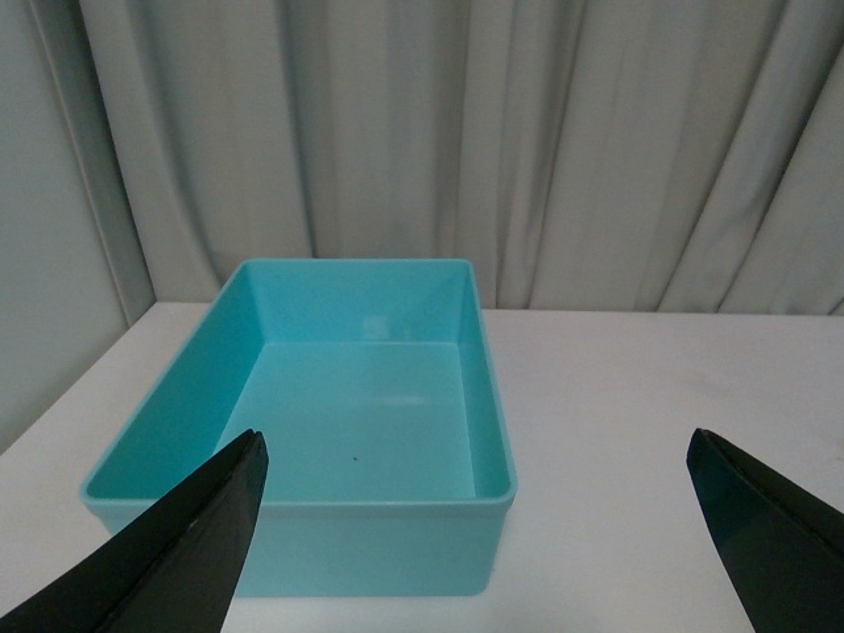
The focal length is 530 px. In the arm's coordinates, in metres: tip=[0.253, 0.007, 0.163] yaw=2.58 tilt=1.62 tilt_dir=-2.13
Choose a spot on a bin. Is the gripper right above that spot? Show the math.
Bin: pixel (331, 397)
Where the gripper would land: below the image
Gap right in the image: about -0.089 m
Gap up in the image: about 0.334 m
Image right, in the arm's axes = (cos(yaw), sin(yaw)) = (cos(2.58), sin(2.58)) = (-0.846, 0.533)
Image up, in the arm's axes = (-sin(yaw), cos(yaw)) = (-0.533, -0.846)
Move = gap right * image right + gap up * image up = -0.089 * (-0.846, 0.533) + 0.334 * (-0.533, -0.846) = (-0.103, -0.330) m
Goal = tip + move = (0.253, 0.007) + (-0.103, -0.330) = (0.150, -0.323) m
Length of the move = sqrt((-0.103)^2 + (-0.330)^2) = 0.346 m
Lined up (within 0.02 m)? 0.346 >= 0.02, so no
